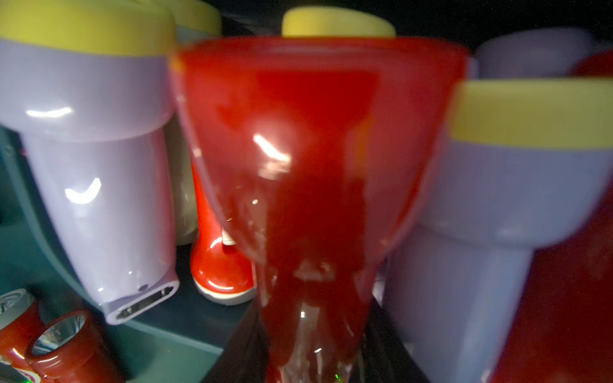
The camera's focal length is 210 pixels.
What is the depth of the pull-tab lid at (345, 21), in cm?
7.3
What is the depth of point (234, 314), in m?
0.110
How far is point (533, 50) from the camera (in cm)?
6.8
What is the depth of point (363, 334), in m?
0.067
